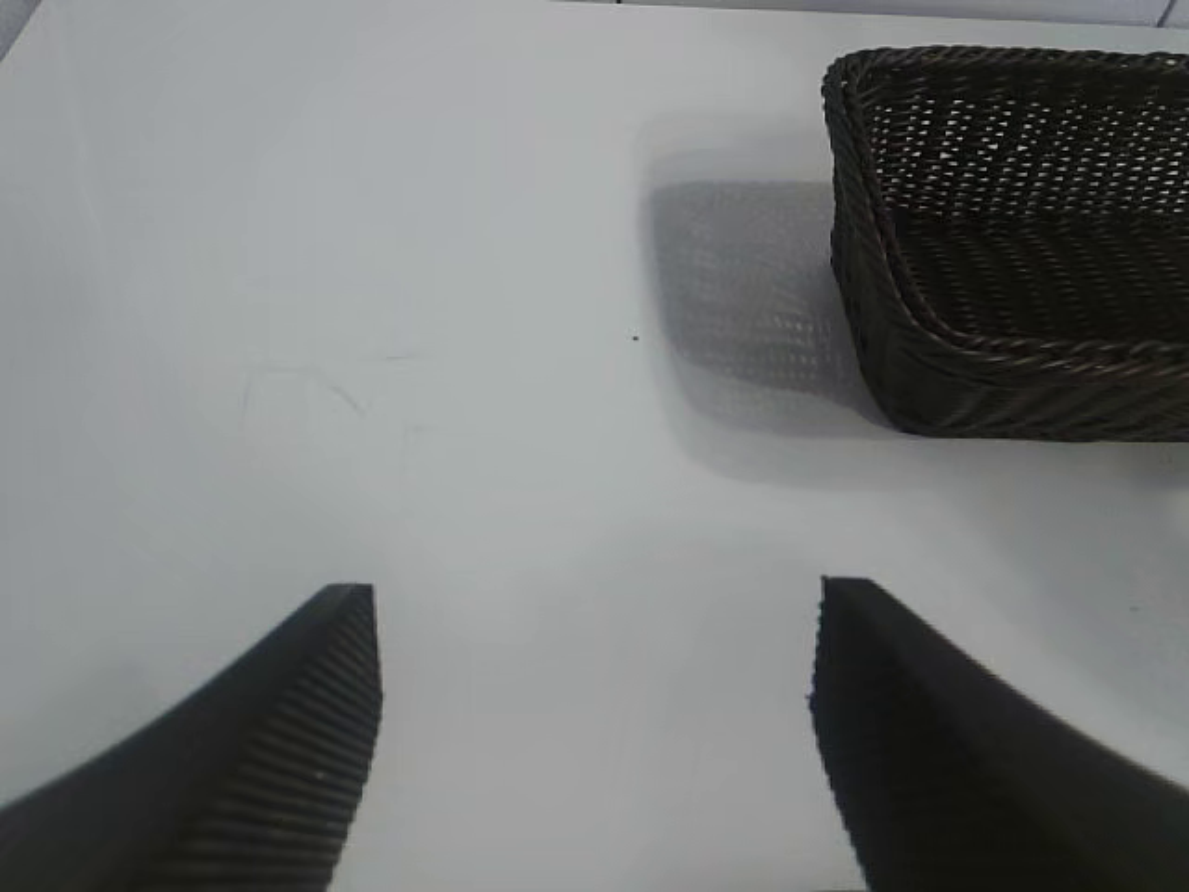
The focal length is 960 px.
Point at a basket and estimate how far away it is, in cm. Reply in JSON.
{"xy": [1013, 355], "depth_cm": 35.6}
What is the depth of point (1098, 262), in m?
0.510
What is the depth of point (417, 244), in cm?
50.3
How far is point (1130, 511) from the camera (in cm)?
42.9
